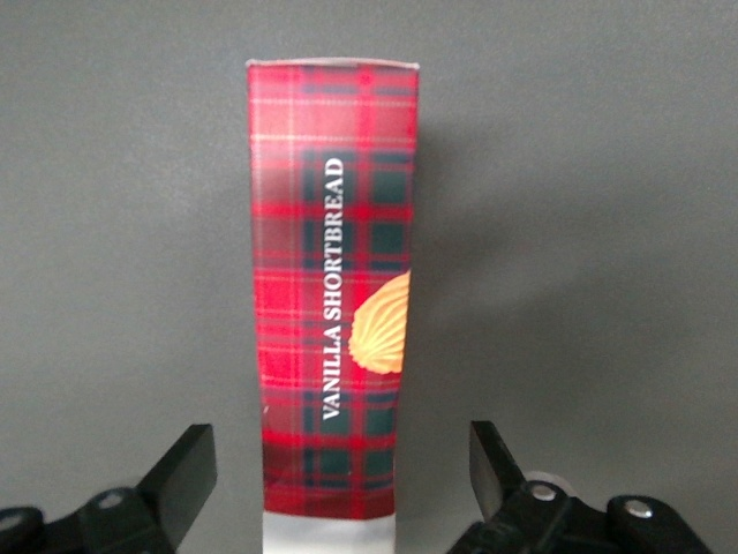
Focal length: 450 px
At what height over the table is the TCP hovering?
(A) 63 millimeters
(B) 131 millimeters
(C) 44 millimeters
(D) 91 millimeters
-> A
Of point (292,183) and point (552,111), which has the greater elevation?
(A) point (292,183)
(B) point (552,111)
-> A
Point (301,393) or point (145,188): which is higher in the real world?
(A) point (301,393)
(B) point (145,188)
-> A
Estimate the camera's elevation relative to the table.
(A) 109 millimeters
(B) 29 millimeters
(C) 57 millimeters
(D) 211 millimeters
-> D
